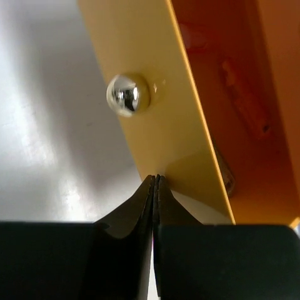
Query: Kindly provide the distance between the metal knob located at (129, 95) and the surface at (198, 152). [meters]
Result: I'd say 0.044 m.
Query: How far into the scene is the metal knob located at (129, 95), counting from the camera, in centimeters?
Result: The camera is 12.2 cm from the metal knob located at (129, 95).
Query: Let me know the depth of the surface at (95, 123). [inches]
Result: Around 10.2 in.
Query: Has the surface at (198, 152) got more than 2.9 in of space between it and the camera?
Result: Yep
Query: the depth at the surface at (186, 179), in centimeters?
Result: Roughly 12.7 cm from the viewpoint.
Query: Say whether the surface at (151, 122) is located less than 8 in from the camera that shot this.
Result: Yep
